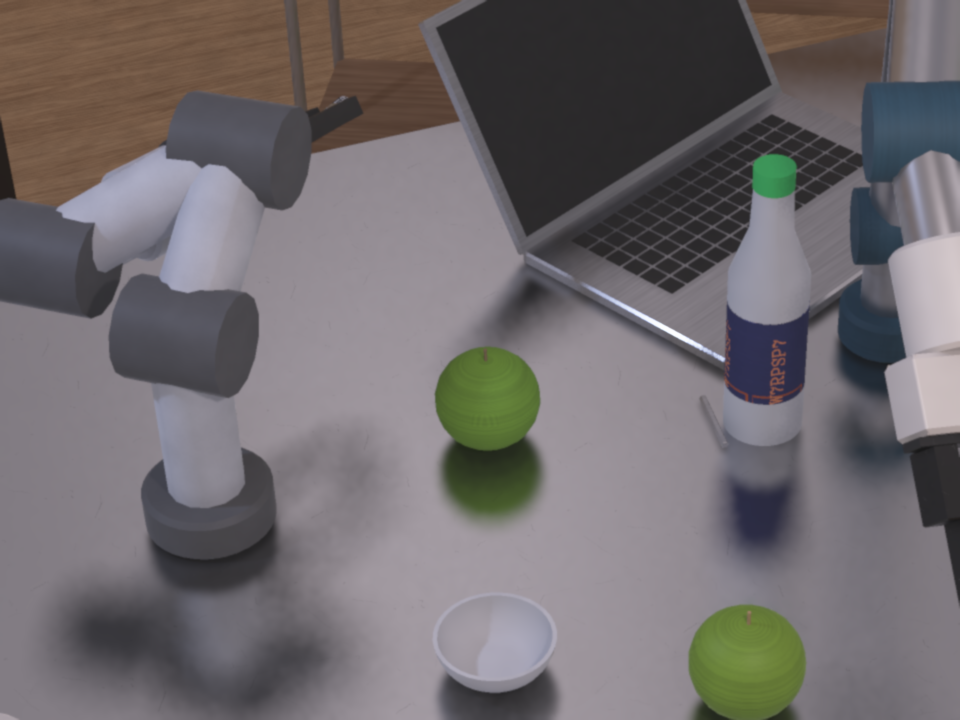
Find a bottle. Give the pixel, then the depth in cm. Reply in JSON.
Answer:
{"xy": [767, 315], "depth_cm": 166.2}

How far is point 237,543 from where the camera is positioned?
165.6cm

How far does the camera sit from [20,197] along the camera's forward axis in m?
3.523

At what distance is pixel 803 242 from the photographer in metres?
1.921

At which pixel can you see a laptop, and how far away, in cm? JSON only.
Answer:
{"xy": [643, 149], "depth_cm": 200.7}

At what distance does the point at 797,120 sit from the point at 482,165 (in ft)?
1.075

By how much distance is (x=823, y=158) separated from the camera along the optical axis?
2.017 m

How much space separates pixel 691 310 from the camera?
1.853m

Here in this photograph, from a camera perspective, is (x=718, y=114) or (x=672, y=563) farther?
(x=718, y=114)

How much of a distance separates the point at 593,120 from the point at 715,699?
2.119ft

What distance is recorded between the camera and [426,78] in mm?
2890

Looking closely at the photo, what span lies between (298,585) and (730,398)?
354 mm

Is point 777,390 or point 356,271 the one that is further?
point 356,271

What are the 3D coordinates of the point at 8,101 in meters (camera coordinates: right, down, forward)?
(-0.763, -0.418, 3.745)

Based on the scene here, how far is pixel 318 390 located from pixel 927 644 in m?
0.521

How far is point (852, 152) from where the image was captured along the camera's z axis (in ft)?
6.639

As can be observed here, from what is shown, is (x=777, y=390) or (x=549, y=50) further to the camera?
(x=549, y=50)

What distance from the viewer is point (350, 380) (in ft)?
5.966

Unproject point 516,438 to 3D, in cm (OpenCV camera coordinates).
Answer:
(2.7, 5.8, 172.1)
